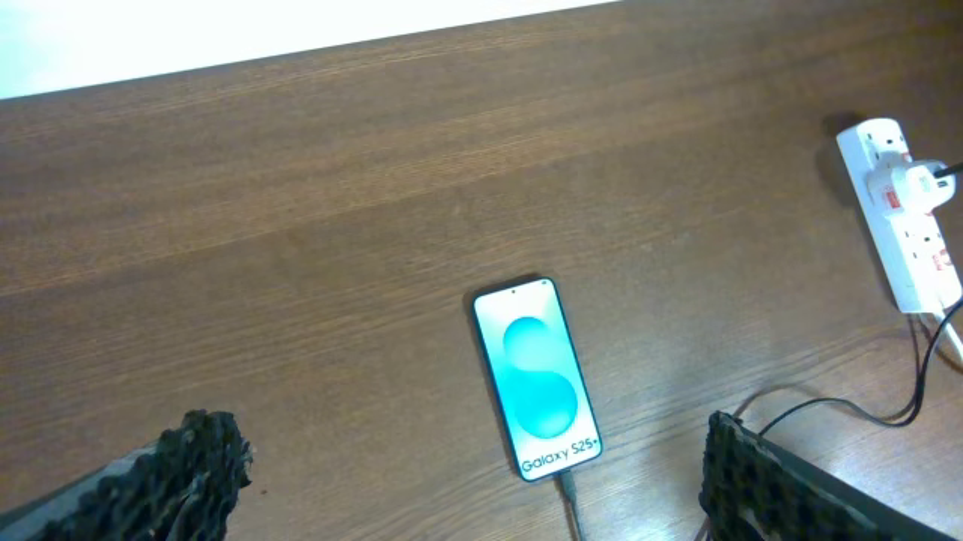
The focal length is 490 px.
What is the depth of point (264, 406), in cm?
37.2
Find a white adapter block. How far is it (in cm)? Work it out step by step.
Pixel: (908, 238)
Edge pixels: (863, 122), (936, 313)
Size in the image = sqrt((936 - 863)^2 + (313 - 122)^2) = 204 px
Actual size ≈ 21.0 cm
Distance from the camera = focal length * actual size / size in the image = 490 * 21.0 / 204 = 50.4 cm
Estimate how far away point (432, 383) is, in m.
0.401
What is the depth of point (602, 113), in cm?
47.5
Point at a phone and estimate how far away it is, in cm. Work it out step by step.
Pixel: (519, 316)
Edge pixels: (510, 286), (563, 469)
Size in the image = sqrt((563 - 510)^2 + (469 - 286)^2) = 191 px
Actual size ≈ 15.8 cm
Distance from the camera = focal length * actual size / size in the image = 490 * 15.8 / 191 = 40.5 cm
